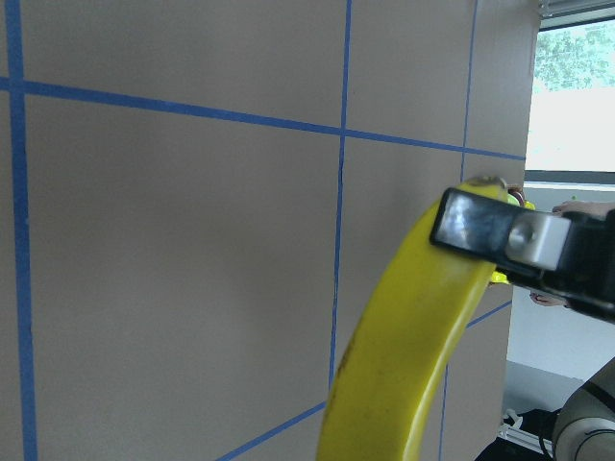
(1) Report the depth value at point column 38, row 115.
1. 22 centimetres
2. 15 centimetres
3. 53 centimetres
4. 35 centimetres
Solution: 4
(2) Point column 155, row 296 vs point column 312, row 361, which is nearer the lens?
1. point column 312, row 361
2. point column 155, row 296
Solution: 2
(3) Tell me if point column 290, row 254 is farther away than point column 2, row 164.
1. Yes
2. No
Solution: 1
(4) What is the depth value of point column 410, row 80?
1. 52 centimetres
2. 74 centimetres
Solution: 2
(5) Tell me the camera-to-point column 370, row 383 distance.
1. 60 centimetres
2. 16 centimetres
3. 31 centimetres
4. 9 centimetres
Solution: 2
